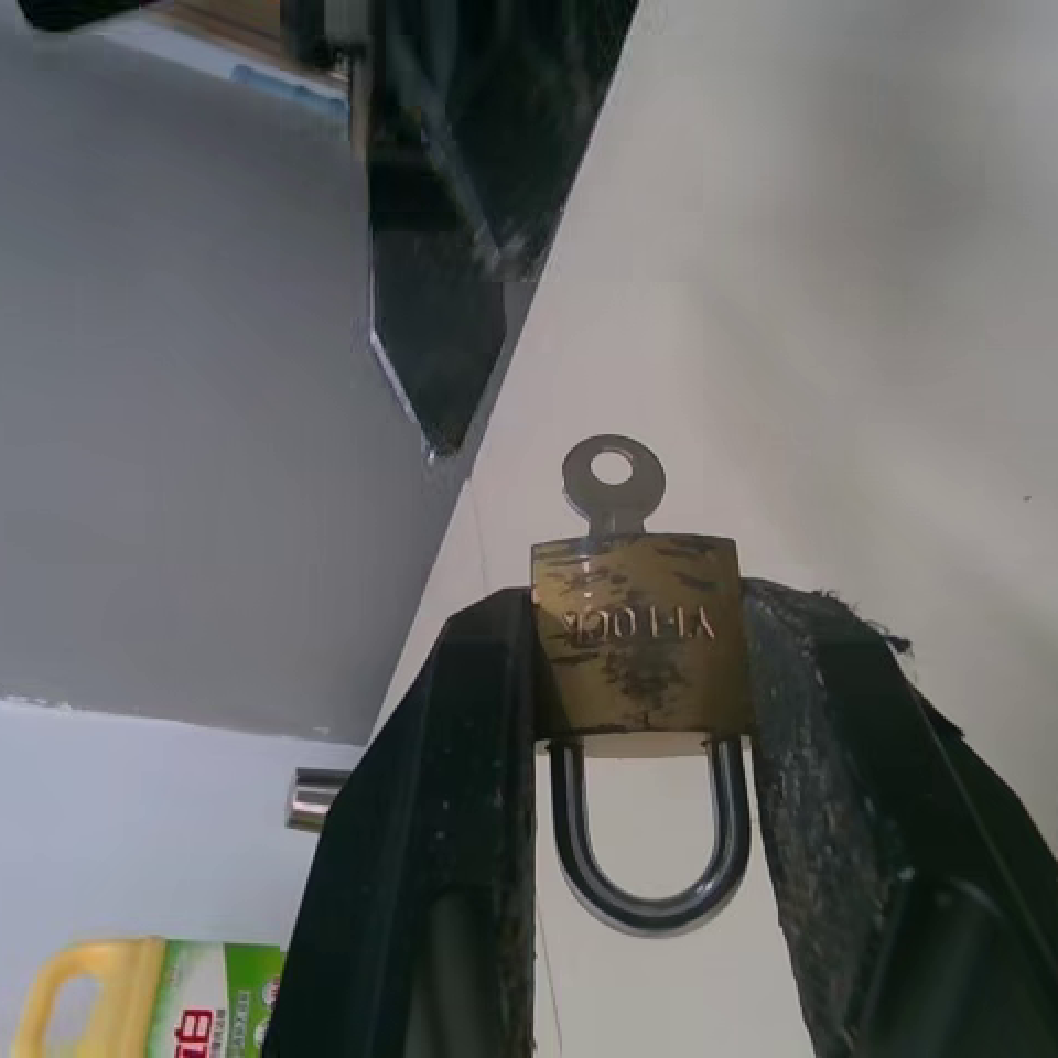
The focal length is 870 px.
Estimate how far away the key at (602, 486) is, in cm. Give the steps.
Actual span ≈ 1.3 cm
Opposite edges: (565, 486), (664, 486)
Span in pixels = 664 − 565 = 99 px
Distance from the camera = focal length × actual span / span in pixels = 870 × 1.3 / 99 = 11.4 cm
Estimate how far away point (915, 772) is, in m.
0.064
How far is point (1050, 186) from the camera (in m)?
0.182
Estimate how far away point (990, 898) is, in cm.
5.8
